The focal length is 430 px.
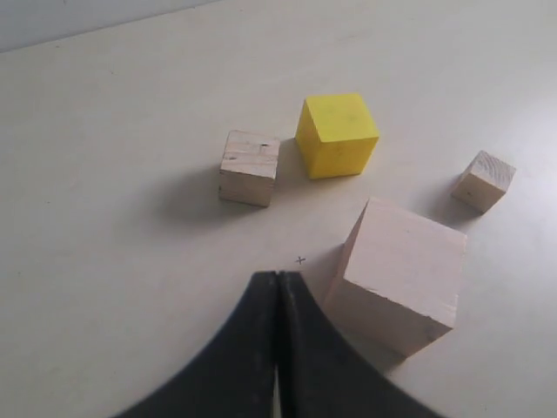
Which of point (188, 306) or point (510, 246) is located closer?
point (188, 306)

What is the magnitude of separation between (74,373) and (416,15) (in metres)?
0.630

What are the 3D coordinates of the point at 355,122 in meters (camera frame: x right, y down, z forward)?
(0.077, -0.065, 0.417)

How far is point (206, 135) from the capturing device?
46.3cm

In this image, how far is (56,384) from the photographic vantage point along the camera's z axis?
0.311 metres

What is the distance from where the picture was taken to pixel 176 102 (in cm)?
48.5

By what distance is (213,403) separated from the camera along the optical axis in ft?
0.198

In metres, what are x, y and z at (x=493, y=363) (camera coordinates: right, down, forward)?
(0.181, 0.145, 0.362)

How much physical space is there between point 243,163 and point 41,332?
20.6cm

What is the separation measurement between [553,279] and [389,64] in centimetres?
32.1

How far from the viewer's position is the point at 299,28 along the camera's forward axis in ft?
1.954

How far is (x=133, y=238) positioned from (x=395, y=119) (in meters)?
0.326

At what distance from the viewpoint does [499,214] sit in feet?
1.489

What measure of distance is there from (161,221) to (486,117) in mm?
412

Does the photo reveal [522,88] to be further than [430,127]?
Yes

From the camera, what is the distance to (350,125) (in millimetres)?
413

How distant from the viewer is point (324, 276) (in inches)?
15.22

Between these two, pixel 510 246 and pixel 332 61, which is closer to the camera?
pixel 510 246

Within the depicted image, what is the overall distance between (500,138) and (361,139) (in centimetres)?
22.1

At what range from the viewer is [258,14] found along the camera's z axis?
0.602m

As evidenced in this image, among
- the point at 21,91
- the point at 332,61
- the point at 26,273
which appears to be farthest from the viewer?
the point at 332,61

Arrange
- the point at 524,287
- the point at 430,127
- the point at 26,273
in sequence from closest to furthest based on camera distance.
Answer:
the point at 26,273
the point at 524,287
the point at 430,127

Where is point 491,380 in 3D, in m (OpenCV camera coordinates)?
(0.175, 0.156, 0.354)
